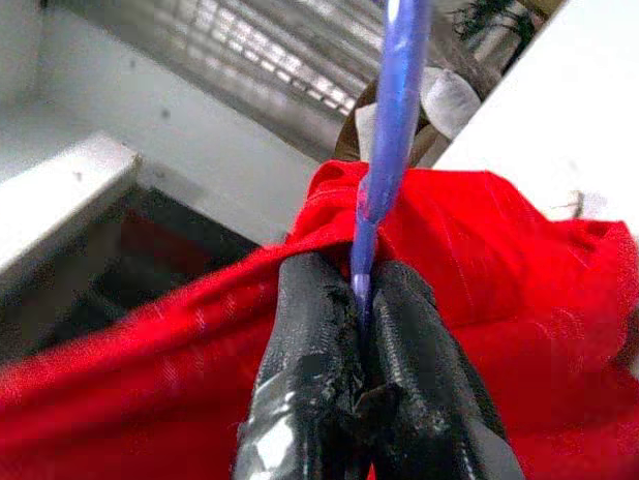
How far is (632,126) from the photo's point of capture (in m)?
0.283

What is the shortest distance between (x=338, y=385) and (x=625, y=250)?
22.8 centimetres

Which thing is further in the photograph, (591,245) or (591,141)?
(591,141)

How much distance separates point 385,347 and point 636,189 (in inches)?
10.55

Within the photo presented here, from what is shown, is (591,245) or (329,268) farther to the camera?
(591,245)

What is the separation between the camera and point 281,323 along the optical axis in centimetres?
6.6

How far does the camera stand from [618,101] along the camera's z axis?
310 mm

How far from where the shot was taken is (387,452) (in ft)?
0.191

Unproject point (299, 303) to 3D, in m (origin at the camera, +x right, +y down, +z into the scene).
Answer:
(-0.003, 0.010, 0.068)

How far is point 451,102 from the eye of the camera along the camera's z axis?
37.79 inches

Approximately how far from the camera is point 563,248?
25.0cm

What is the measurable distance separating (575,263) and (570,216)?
0.231 feet

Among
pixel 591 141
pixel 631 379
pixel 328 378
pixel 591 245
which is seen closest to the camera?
pixel 328 378

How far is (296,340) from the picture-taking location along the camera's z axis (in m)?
0.062

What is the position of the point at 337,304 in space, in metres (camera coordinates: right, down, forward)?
(0.003, 0.011, 0.069)

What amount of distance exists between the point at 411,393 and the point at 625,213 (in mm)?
262

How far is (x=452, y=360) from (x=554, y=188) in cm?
31.6

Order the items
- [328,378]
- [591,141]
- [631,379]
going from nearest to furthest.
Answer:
1. [328,378]
2. [631,379]
3. [591,141]

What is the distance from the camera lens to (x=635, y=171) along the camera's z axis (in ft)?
0.858

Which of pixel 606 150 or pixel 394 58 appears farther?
pixel 606 150

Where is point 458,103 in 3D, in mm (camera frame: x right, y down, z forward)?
(319, -312, 952)

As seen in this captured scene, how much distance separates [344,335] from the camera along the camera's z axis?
6.4 centimetres
